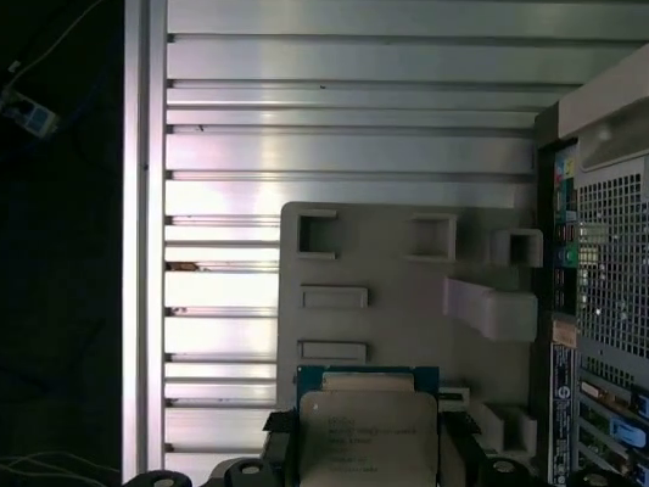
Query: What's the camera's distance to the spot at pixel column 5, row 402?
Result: Approximately 1.246m.
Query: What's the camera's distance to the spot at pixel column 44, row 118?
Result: Approximately 1.225m.
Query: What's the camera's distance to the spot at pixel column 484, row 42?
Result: Approximately 0.414m.
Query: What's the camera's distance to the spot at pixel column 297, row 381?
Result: Approximately 0.146m.
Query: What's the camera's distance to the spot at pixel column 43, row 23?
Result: Approximately 1.251m.
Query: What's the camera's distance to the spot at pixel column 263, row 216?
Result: Approximately 0.420m.
